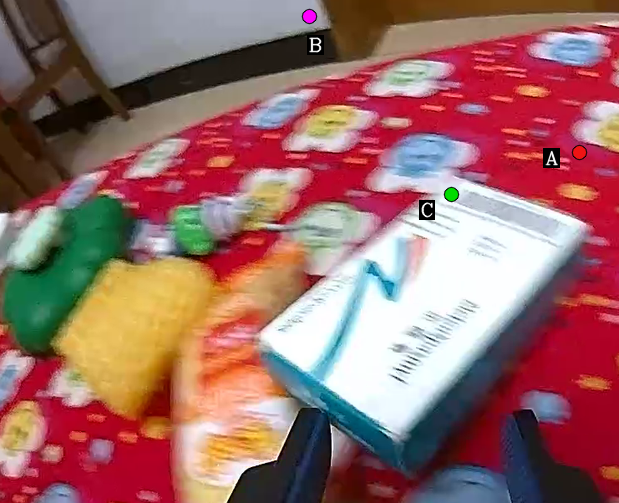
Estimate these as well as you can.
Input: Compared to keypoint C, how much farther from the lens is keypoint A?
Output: ~0.025 meters
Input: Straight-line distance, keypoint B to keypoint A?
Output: ~1.482 meters
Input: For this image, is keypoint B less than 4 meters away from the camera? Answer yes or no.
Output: yes
